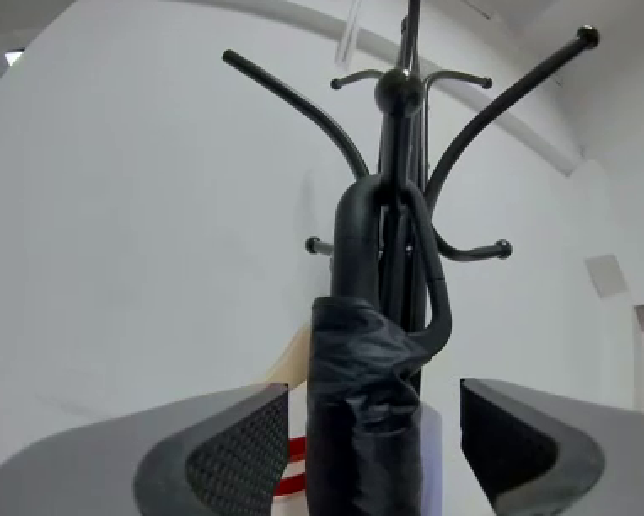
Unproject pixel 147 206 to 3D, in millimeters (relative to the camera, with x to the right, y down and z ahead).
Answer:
(-347, -98, 468)

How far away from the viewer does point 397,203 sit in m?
0.15

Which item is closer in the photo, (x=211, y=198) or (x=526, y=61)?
(x=211, y=198)

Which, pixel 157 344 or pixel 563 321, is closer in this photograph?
pixel 157 344

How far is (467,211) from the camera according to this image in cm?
66.7

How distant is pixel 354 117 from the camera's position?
64.3 centimetres

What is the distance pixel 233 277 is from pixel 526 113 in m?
1.40

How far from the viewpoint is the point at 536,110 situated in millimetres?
922

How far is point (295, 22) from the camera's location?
0.70 metres

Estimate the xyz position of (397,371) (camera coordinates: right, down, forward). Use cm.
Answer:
(3.2, 5.2, 10.6)

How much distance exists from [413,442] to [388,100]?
0.566ft

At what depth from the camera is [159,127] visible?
0.51m

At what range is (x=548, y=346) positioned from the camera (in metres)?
0.63

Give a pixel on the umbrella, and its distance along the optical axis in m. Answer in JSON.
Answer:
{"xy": [363, 393], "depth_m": 0.104}

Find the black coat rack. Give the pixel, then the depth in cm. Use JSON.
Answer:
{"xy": [413, 41], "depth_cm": 24.6}

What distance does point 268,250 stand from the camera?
0.50m

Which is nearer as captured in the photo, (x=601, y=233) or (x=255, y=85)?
(x=255, y=85)

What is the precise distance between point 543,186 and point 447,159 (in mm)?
1119

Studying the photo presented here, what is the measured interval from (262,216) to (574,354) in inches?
46.47
